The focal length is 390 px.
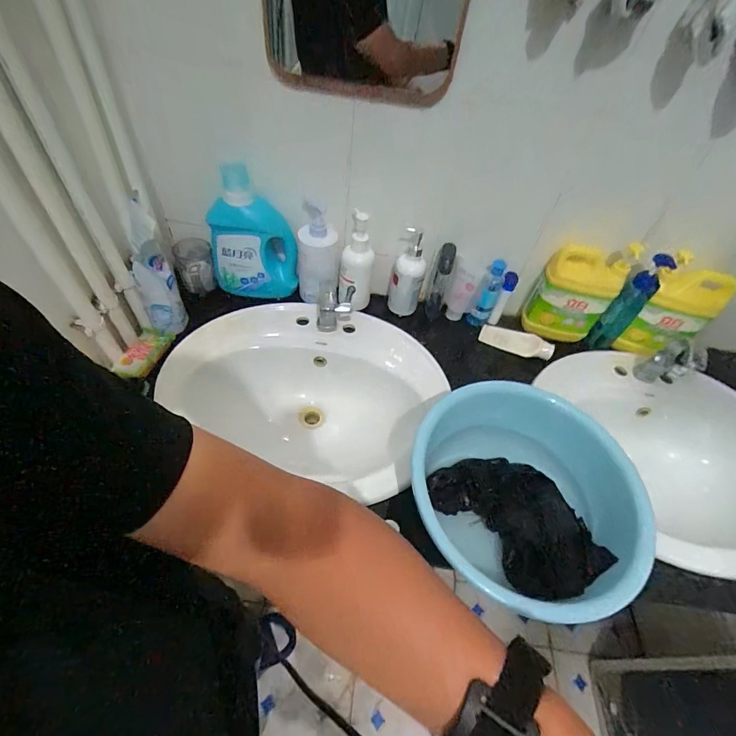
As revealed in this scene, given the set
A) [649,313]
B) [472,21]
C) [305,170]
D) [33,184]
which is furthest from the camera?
[649,313]

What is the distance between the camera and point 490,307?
0.86 metres

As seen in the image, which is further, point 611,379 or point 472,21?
point 611,379

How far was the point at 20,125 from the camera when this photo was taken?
0.52 m

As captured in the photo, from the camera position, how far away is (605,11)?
1.609 feet

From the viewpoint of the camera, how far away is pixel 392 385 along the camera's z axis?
2.781 ft

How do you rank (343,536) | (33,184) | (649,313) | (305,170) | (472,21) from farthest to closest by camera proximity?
(649,313) → (305,170) → (33,184) → (472,21) → (343,536)

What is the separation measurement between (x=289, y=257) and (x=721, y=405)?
0.92 m

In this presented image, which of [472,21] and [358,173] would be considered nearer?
[472,21]

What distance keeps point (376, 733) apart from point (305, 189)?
134.7 cm

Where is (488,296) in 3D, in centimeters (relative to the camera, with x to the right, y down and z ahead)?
(26.1, -15.4, 84.5)

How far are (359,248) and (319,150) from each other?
200mm

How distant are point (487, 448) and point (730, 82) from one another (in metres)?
0.62

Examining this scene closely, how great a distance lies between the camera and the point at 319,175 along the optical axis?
713mm

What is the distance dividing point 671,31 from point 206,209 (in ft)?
2.58

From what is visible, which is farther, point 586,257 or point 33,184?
point 586,257

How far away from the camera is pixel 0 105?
491 mm

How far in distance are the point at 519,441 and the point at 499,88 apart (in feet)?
1.78

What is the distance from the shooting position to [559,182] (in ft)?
2.34

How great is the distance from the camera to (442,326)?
91.6cm

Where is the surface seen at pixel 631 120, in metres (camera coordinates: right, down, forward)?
(0.409, -0.384, 0.605)

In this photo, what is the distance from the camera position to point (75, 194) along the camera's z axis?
0.62 meters

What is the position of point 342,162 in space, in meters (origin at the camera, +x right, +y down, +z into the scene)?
(-0.045, -0.359, 0.680)
